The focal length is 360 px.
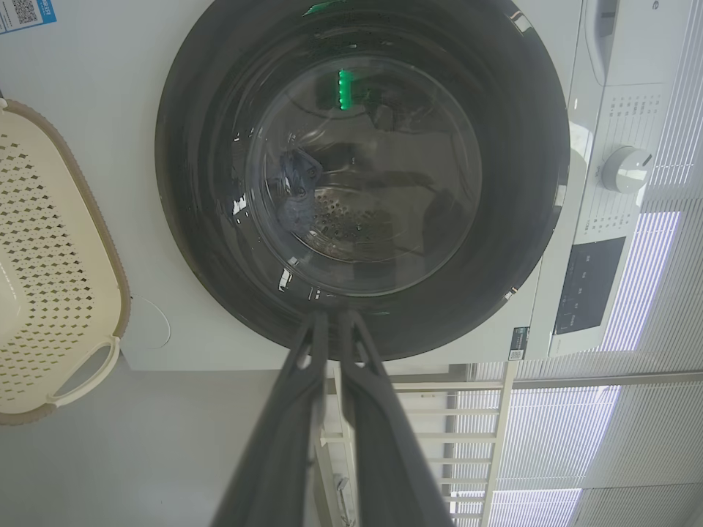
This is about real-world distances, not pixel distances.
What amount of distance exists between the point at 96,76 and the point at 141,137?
0.269ft

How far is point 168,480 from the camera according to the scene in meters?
0.74

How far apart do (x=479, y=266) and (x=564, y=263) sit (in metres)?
0.13

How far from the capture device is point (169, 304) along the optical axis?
1.814 feet

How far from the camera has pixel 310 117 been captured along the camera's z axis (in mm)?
441

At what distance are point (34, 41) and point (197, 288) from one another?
0.36 m

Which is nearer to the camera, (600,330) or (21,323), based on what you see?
(21,323)

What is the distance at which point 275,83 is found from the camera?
1.350 ft

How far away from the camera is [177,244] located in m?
0.46

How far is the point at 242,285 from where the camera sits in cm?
48.3

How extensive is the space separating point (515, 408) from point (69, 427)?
848 mm

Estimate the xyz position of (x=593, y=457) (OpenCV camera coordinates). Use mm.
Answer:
(591, 474, 836)

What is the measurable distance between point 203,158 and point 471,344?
1.520 feet

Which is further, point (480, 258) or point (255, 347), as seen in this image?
point (255, 347)

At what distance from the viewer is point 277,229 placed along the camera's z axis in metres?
0.50

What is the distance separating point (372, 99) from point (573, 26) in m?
0.23

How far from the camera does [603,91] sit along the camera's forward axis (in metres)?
0.41

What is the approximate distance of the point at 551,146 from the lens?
0.40 meters

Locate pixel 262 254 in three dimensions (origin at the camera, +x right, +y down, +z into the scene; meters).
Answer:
(-0.121, -0.011, 0.489)

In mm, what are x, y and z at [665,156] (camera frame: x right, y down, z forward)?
(482, -165, 546)

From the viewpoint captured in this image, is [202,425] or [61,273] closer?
[61,273]

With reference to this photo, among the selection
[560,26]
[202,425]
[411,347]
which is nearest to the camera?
[560,26]

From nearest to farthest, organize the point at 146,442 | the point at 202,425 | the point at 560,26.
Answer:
the point at 560,26 → the point at 146,442 → the point at 202,425
